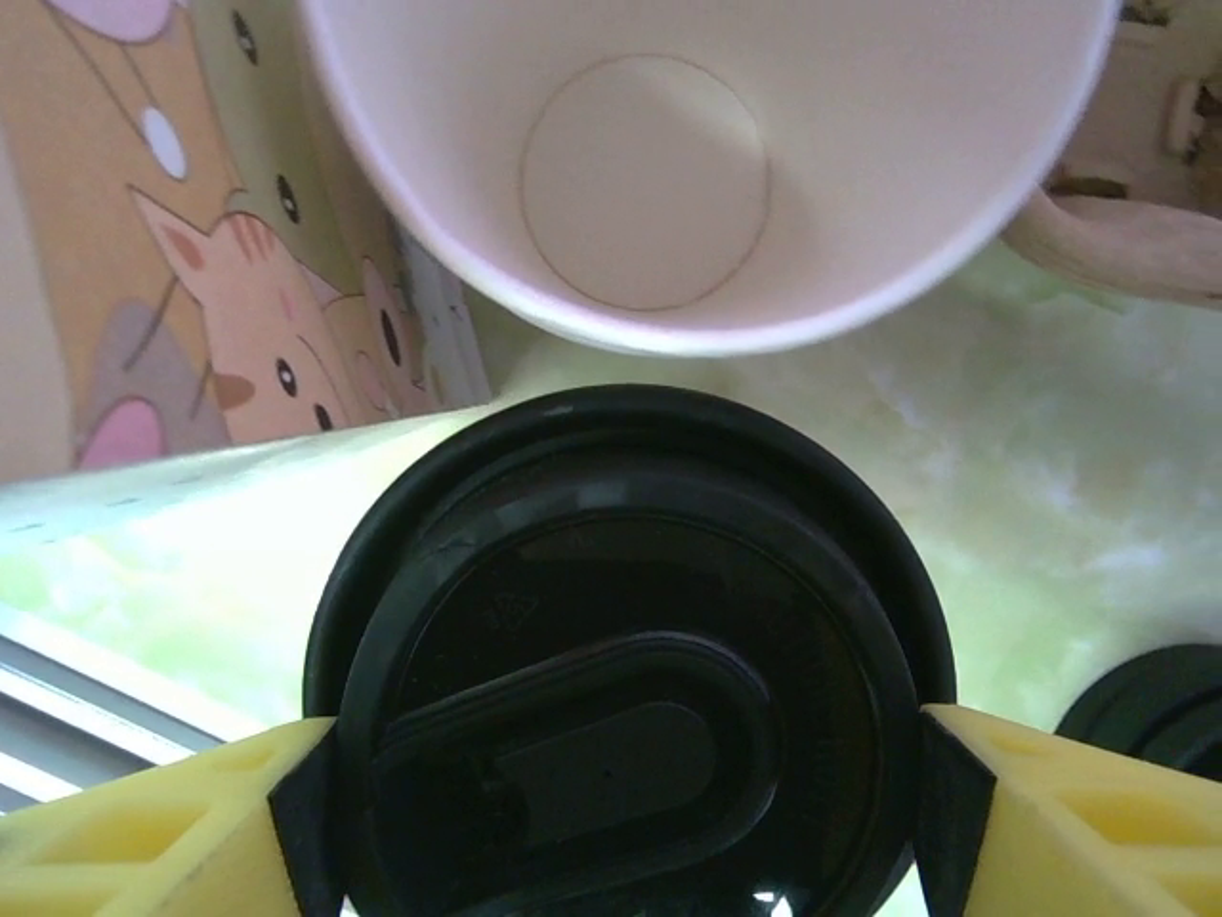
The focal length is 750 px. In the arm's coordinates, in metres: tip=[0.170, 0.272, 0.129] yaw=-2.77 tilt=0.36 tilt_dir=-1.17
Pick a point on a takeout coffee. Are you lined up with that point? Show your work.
Takeout coffee: pixel (631, 633)
Going straight down, the gripper lands at: (630, 751)
Error right in the picture ≈ 0.000 m
Error up in the picture ≈ 0.017 m
Picture right, in the arm's axes = (cos(yaw), sin(yaw)) = (cos(-2.77), sin(-2.77)) = (-0.932, -0.363)
Picture up, in the arm's axes = (-sin(yaw), cos(yaw)) = (0.363, -0.932)
Move = error right * picture right + error up * picture up = 0.000 * (-0.932, -0.363) + 0.017 * (0.363, -0.932) = (0.006, -0.016) m
Target = tip + move = (0.170, 0.272) + (0.006, -0.016) = (0.176, 0.256) m
Length of the move = sqrt(0.006^2 + (-0.016)^2) = 0.017 m
Lined up (within 0.02 m)? 0.017 < 0.02, so yes
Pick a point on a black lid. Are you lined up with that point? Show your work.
Black lid: pixel (1156, 709)
Going straight down, the gripper lands at: (630, 751)
Error right in the picture ≈ 0.139 m
Error up in the picture ≈ -0.040 m, ignoring height (the point only appears above the landing spot because of the viewpoint)
Picture right, in the arm's axes = (cos(yaw), sin(yaw)) = (cos(-2.77), sin(-2.77)) = (-0.932, -0.363)
Picture up, in the arm's axes = (-sin(yaw), cos(yaw)) = (0.363, -0.932)
Move = error right * picture right + error up * picture up = 0.139 * (-0.932, -0.363) + (-0.040) * (0.363, -0.932) = (-0.144, -0.013) m
Target = tip + move = (0.170, 0.272) + (-0.144, -0.013) = (0.026, 0.259) m
Length of the move = sqrt((-0.144)^2 + (-0.013)^2) = 0.145 m
Lined up (within 0.02 m)? 0.145 >= 0.02, so no
